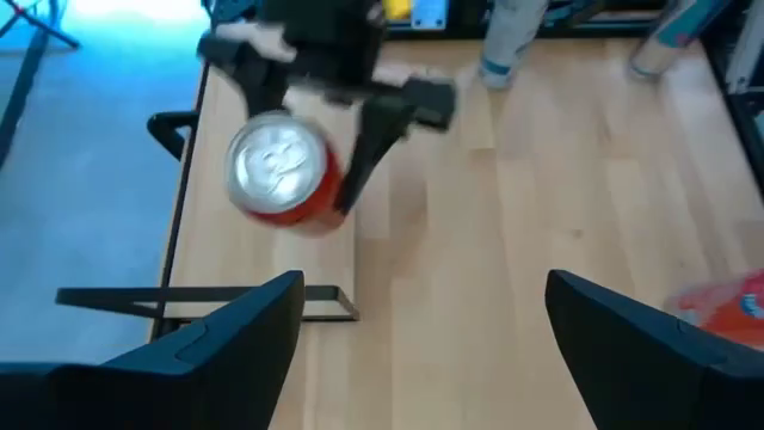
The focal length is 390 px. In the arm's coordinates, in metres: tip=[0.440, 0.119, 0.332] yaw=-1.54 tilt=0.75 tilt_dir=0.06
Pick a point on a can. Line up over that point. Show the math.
Can: pixel (282, 165)
Where the gripper would land: (404, 358)
Error right in the image ≈ -0.069 m
Error up in the image ≈ 0.082 m
Image right, in the arm's axes = (cos(yaw), sin(yaw)) = (cos(-1.54), sin(-1.54)) = (0.031, -1.000)
Image up, in the arm's axes = (-sin(yaw), cos(yaw)) = (1.000, 0.031)
Move = error right × image right + error up × image up = -0.069 × (0.031, -1.000) + 0.082 × (1.000, 0.031) = (0.080, 0.072) m
Goal = tip + move = (0.440, 0.119) + (0.080, 0.072) = (0.520, 0.191) m
Length of the move = √(0.080² + 0.072²) = 0.108 m
Lined up to begin with (within 0.02 m)? 0.108 ≥ 0.02, so no
